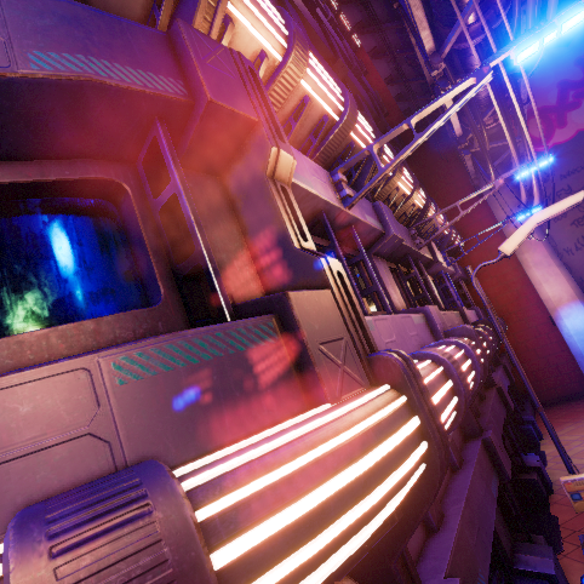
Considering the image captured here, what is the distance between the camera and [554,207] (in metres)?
6.50

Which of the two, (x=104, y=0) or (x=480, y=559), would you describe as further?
(x=480, y=559)

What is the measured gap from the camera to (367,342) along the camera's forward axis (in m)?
3.00

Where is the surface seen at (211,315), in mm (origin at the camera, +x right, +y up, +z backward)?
(-589, -178, -2750)

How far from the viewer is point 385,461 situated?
2088 millimetres

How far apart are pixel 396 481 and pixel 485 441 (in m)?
5.61

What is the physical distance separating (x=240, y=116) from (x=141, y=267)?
4.56 ft

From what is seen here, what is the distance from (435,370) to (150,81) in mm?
3401

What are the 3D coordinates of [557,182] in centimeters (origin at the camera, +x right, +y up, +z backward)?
(1133, 461, -1794)

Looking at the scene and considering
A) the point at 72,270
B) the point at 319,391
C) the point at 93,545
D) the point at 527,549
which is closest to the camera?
the point at 93,545

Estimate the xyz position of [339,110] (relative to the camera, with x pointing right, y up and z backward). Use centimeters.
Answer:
(74, 291, -661)

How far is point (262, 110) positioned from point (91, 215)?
1622mm

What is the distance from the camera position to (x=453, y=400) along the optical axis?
374cm

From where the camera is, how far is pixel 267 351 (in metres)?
2.32

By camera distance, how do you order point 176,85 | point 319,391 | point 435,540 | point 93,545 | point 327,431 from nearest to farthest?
point 93,545
point 327,431
point 319,391
point 176,85
point 435,540

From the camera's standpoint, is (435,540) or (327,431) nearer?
(327,431)

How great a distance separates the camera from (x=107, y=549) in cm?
111

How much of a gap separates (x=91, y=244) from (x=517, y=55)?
5.17 meters

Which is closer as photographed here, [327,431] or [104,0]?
[327,431]

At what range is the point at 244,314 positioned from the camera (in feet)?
8.89

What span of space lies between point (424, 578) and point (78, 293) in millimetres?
3624

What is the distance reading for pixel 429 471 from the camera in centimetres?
256

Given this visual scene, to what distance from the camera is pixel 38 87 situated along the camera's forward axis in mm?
2284
